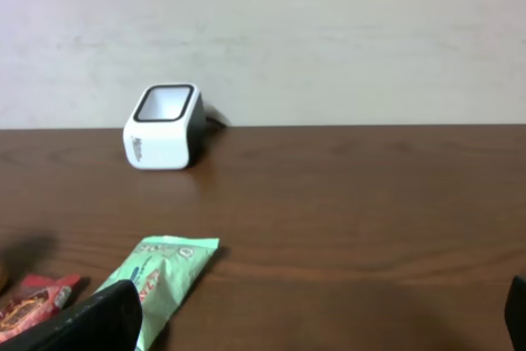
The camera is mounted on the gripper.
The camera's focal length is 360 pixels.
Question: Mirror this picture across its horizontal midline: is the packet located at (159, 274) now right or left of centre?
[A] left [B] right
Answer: A

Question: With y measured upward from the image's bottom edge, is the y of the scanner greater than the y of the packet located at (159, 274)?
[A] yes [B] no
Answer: A

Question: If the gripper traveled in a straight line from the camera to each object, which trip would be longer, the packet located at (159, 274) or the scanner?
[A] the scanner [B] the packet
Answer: A

